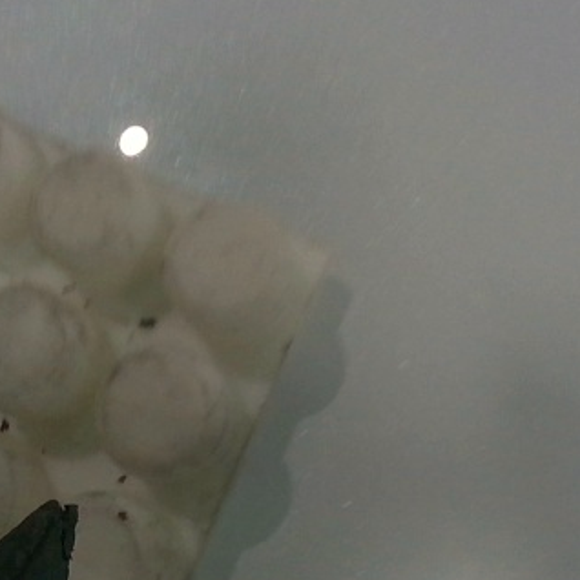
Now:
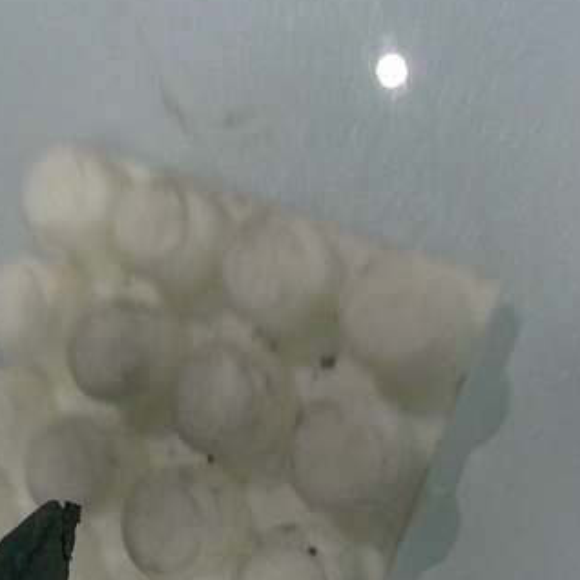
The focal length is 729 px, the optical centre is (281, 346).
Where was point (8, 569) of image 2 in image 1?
on the gripper
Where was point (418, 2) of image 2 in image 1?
out of view
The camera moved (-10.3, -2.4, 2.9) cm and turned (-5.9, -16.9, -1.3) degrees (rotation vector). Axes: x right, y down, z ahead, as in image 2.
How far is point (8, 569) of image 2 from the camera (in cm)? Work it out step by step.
In image 1: it moves with the camera, so can't triangulate
Depth by eye ≈ 8.3 cm
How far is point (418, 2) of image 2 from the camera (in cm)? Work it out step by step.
In image 1: out of view, so can't triangulate
Depth by eye ≈ 18.3 cm
